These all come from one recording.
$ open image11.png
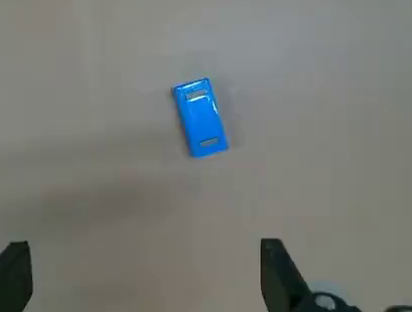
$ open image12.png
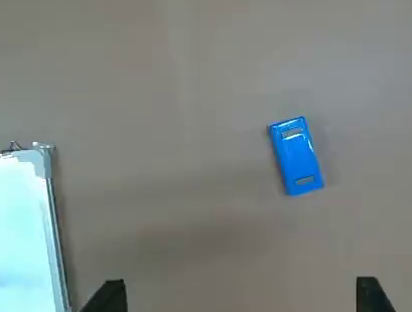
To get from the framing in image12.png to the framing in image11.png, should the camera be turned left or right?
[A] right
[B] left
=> A
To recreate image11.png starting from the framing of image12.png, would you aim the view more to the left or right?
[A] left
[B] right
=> B
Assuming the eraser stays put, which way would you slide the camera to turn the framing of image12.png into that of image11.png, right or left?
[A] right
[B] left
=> A
